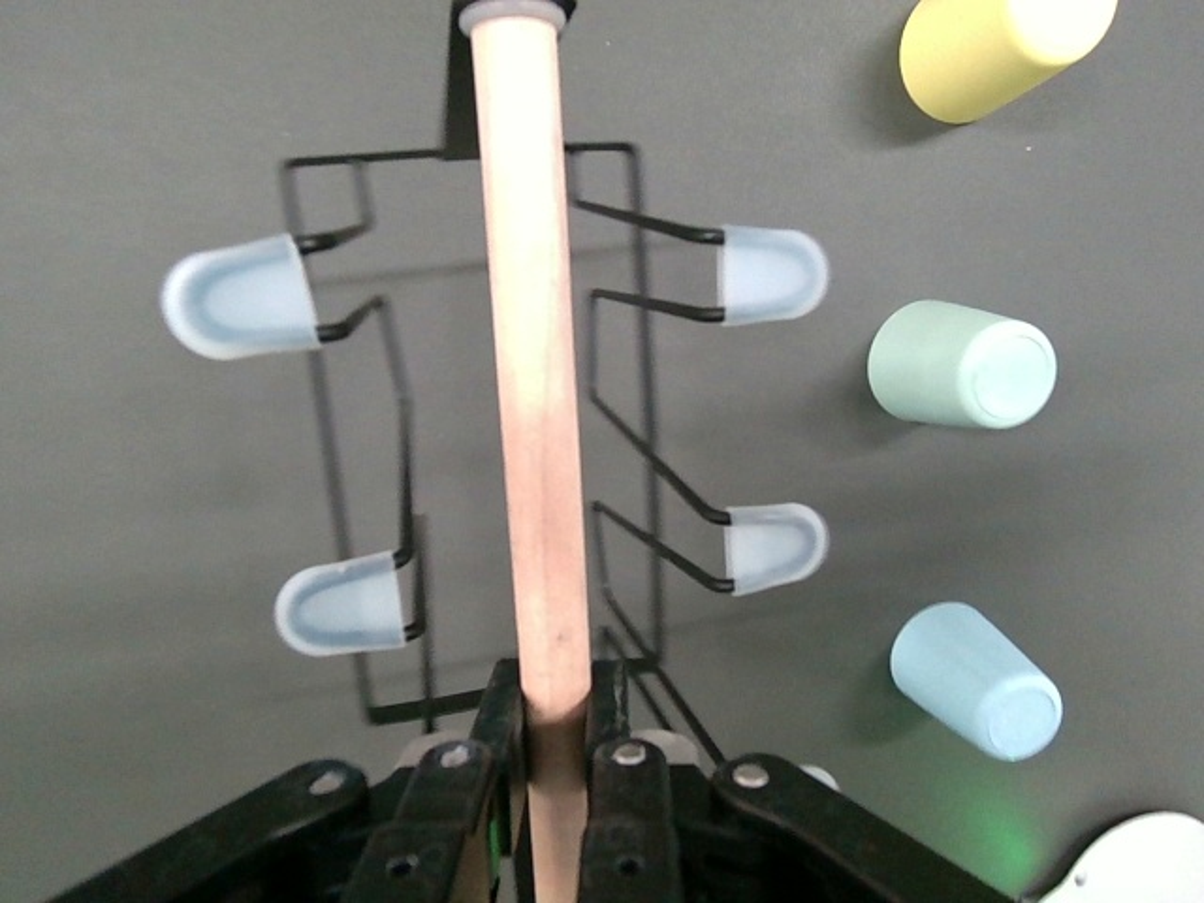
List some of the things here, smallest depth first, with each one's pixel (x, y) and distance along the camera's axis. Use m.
white plastic object: [254, 298]; 0.138 m
white plastic object: [354, 604]; 0.154 m
white plastic object: [764, 275]; 0.155 m
white plastic object: [787, 542]; 0.169 m
yellow plastic cup: [960, 61]; 0.379 m
white plastic object: [932, 362]; 0.398 m
white plastic object: [949, 659]; 0.456 m

